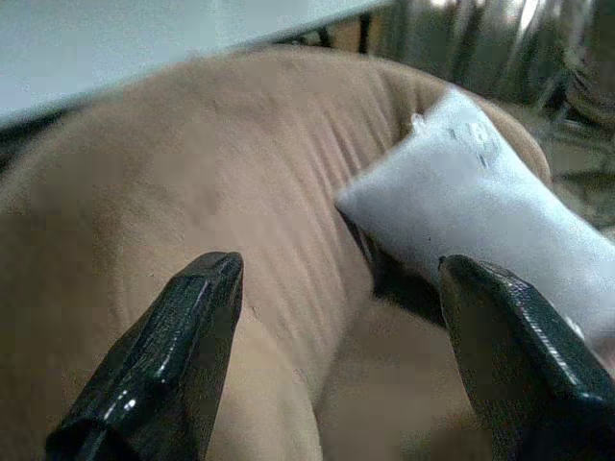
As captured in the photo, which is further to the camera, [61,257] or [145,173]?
[145,173]

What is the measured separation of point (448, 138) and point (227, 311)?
0.493 m

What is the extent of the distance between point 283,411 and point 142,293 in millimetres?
132

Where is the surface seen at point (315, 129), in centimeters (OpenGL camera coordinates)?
(0.6, 12.5, -48.7)

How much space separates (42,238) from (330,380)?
15.05 inches

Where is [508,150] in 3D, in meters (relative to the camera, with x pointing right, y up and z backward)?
(0.278, 0.111, -0.547)

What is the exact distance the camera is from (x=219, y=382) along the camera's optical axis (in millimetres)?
84

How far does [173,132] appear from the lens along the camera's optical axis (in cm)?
33.8

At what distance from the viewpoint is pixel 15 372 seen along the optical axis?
0.682ft

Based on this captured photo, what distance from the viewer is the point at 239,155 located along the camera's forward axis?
385mm

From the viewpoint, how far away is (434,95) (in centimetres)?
61.4

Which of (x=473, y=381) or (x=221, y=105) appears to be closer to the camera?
(x=473, y=381)

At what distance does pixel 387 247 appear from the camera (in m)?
0.519

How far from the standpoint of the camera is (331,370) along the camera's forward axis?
0.522 metres

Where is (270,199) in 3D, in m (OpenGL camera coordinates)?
(-0.042, 0.031, -0.406)

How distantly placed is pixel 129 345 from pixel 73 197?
253 millimetres

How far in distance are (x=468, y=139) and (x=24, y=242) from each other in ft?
1.619

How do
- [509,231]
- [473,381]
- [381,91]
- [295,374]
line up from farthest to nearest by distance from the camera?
[381,91] → [509,231] → [295,374] → [473,381]

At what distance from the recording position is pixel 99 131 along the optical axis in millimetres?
310

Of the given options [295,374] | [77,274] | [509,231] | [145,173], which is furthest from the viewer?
[509,231]

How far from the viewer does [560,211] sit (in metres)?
0.505

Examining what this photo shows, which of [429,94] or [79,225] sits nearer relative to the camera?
[79,225]

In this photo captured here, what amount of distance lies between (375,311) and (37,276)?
18.57 inches
